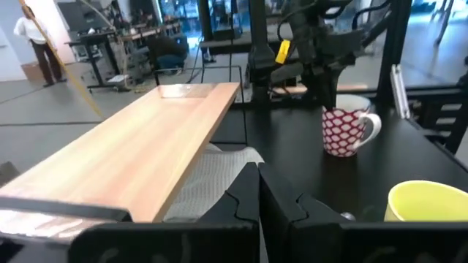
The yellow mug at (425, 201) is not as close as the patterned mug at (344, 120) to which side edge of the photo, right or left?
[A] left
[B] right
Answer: [A]
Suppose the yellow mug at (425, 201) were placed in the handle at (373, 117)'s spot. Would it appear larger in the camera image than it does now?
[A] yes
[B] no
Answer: [B]
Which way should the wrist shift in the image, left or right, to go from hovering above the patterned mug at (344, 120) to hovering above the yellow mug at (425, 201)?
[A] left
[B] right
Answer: [B]
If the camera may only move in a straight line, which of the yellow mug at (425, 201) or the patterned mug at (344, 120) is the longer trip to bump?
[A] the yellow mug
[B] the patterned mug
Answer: [B]
